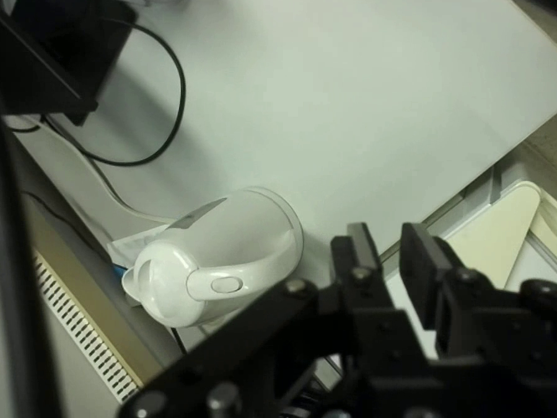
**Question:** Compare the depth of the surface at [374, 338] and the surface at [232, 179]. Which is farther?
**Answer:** The surface at [232, 179].

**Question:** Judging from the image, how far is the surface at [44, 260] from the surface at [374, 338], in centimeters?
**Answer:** Approximately 83.8 cm.

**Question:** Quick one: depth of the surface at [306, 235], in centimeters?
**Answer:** Approximately 73.2 cm.

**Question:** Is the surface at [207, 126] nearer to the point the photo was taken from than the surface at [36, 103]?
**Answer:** No.

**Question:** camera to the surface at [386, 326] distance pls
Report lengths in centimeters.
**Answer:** Approximately 9.7 cm.

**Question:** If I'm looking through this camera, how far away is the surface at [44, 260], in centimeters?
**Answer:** Approximately 81.4 cm.

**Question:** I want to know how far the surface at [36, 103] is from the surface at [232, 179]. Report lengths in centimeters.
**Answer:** Approximately 31.2 cm.

